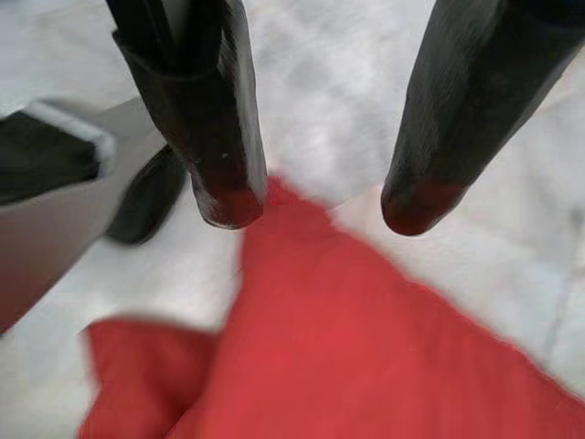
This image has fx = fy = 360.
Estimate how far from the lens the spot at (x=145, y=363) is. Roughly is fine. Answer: 0.29 metres
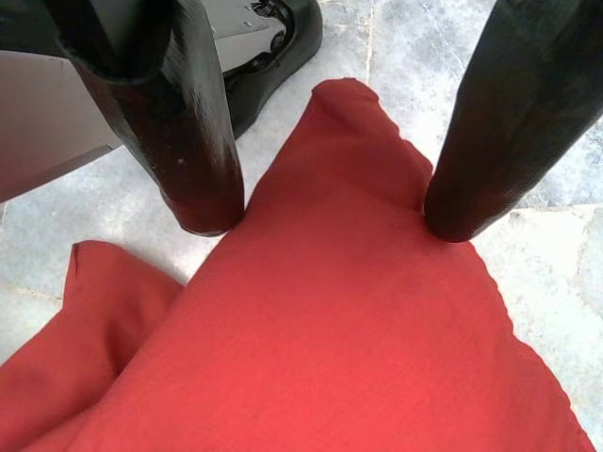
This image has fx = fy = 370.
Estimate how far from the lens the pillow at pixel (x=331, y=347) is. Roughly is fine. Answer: 0.07 metres
